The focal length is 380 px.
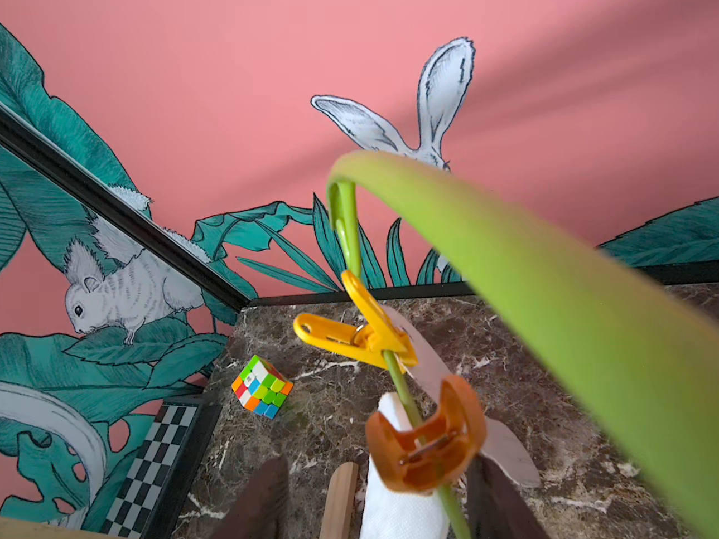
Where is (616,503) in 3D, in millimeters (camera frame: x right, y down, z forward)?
(213, 179, 305)

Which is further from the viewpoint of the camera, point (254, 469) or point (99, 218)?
point (99, 218)

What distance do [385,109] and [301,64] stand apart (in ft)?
0.290

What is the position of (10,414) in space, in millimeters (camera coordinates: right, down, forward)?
(-482, 187, 541)

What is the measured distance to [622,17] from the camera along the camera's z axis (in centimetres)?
24.8

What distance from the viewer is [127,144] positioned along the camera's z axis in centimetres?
52.8

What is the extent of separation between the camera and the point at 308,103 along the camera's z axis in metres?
0.386

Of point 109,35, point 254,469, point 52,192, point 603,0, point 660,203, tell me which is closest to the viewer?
point 603,0

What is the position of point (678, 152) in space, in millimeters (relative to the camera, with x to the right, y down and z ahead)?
(272, -93, 306)

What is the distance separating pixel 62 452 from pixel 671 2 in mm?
844

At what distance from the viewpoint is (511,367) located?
1.352 feet

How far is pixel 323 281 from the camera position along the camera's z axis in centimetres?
66.3

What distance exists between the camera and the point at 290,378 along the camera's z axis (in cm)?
59.5

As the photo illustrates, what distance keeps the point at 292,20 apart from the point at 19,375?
587 millimetres

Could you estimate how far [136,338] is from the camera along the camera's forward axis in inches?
26.54

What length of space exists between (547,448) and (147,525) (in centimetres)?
54.1

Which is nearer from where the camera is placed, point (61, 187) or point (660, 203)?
point (660, 203)

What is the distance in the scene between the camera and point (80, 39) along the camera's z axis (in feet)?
1.351

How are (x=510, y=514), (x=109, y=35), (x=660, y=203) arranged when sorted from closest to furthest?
(x=510, y=514)
(x=660, y=203)
(x=109, y=35)

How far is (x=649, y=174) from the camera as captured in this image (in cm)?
32.9

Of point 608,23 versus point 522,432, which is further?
point 522,432

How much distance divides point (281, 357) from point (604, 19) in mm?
570

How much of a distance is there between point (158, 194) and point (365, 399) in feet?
1.437
